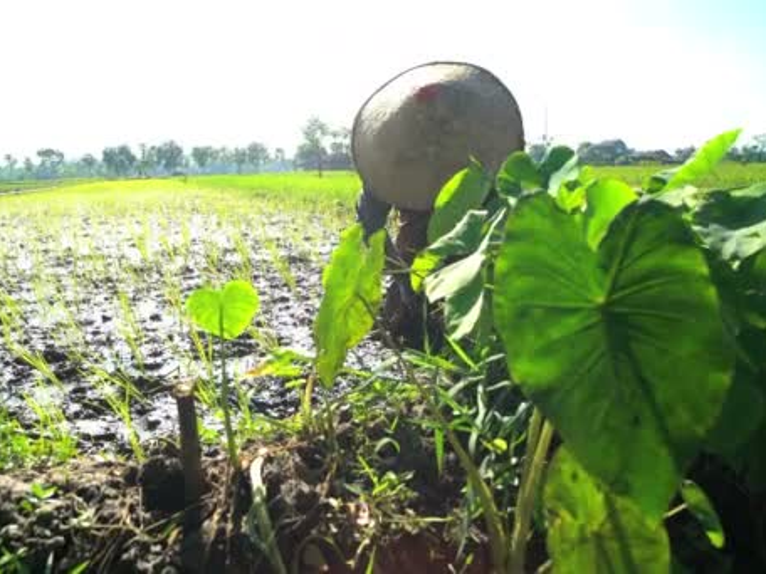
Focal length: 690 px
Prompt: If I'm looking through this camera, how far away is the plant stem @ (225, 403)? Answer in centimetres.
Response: 93.0 cm

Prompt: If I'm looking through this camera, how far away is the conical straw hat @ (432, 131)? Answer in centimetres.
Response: 174.2 cm

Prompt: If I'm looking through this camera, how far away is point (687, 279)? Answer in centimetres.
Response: 52.7 cm

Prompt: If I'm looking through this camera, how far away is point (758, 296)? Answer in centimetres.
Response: 68.0 cm

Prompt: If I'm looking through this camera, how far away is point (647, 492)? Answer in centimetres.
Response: 50.7 cm

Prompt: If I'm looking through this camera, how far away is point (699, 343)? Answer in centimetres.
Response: 52.2 cm

